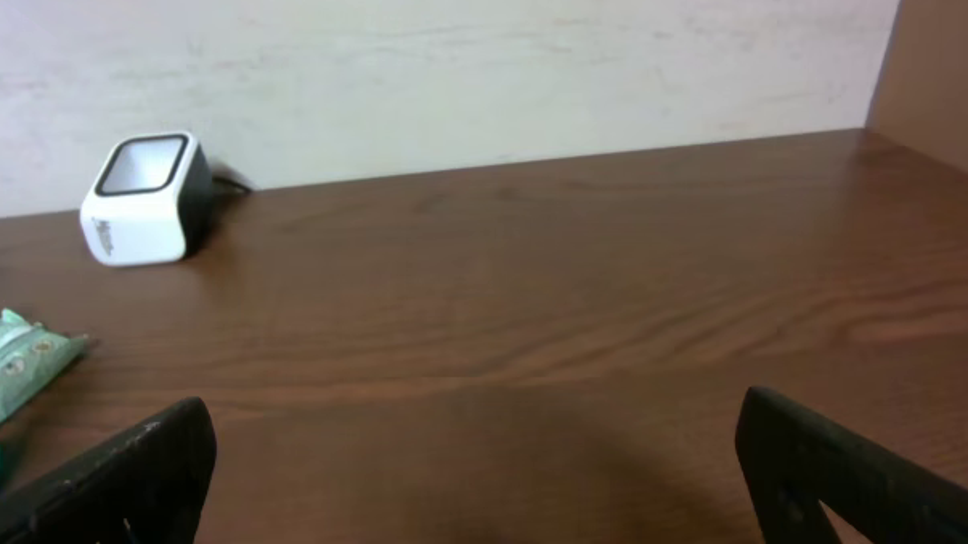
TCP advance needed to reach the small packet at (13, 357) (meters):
0.203
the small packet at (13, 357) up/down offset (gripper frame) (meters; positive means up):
-0.130
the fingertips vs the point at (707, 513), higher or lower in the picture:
higher
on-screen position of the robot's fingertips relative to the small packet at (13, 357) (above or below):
below
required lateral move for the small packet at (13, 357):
left
